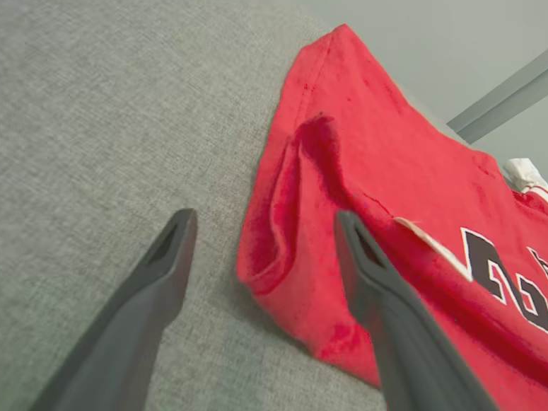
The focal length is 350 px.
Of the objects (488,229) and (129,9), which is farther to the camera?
(488,229)

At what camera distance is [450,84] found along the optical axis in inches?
24.35

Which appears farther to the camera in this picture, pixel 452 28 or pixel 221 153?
pixel 452 28

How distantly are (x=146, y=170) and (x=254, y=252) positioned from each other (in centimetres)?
5.1

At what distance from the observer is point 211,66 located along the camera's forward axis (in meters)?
0.174

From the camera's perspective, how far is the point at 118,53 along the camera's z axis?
145 mm

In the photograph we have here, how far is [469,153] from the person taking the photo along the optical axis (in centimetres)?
30.5

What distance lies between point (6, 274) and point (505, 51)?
0.707m

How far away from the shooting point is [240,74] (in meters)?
0.183

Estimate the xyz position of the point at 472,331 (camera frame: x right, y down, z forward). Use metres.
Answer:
(0.100, 0.063, 0.178)

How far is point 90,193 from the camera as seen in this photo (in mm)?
109

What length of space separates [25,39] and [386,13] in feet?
1.891

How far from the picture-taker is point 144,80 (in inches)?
5.68

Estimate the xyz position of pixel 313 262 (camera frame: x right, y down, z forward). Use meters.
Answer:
(0.016, 0.023, 0.139)

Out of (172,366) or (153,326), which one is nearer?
(153,326)

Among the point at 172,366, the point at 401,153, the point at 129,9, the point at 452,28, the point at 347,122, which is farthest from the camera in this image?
the point at 452,28

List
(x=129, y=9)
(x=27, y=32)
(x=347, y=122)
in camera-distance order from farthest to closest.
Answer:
(x=347, y=122)
(x=129, y=9)
(x=27, y=32)

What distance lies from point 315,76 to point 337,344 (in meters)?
0.158

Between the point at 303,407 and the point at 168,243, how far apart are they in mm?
74

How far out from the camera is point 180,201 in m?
0.126

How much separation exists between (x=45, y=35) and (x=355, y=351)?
0.570 feet

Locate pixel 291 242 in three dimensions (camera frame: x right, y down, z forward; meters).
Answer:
(0.007, 0.014, 0.136)

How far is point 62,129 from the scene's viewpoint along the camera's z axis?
11.4cm
